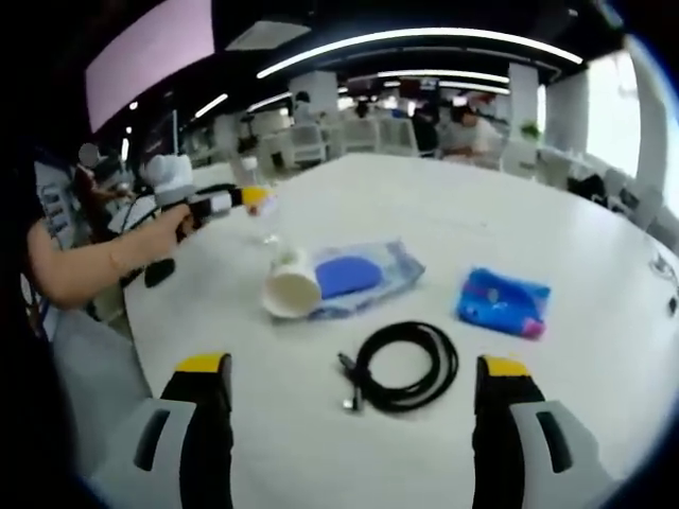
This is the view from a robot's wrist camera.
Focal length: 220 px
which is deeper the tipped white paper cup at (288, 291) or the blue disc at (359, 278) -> the blue disc
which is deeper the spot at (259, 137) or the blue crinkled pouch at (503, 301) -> the spot at (259, 137)
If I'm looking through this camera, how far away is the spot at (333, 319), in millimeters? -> 279 mm
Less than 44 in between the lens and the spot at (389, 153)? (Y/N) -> N
